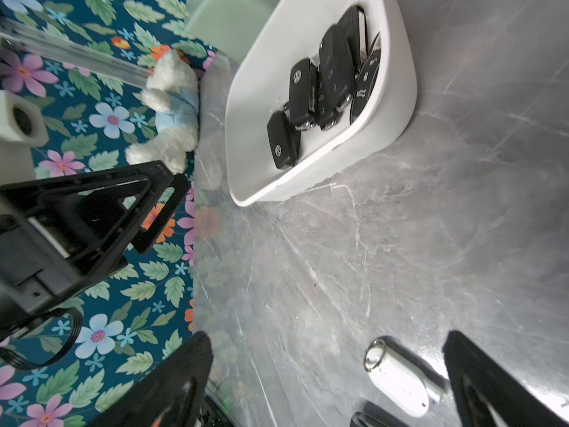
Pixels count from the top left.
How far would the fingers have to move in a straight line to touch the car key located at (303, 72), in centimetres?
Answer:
Around 24.5 centimetres to the car key located at (303, 72).
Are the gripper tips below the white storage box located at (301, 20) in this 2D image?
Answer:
Yes.
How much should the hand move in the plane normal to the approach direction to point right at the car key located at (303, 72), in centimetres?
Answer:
To center the car key located at (303, 72) on the tool axis, the gripper moves 1.9 centimetres left and 9.5 centimetres up.
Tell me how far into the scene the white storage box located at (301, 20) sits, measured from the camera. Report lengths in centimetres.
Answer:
It's about 24.3 centimetres away.
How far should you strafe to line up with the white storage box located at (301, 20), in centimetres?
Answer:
Best guess: 2.2 centimetres left.
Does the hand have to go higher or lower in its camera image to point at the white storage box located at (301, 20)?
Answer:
Up in the wrist-cam view.
